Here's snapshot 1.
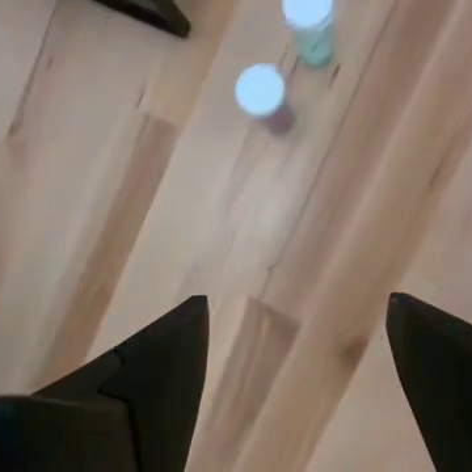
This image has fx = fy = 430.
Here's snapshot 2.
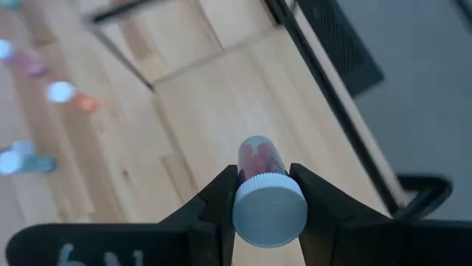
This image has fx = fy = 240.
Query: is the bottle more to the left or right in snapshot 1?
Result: right
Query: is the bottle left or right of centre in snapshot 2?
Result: left
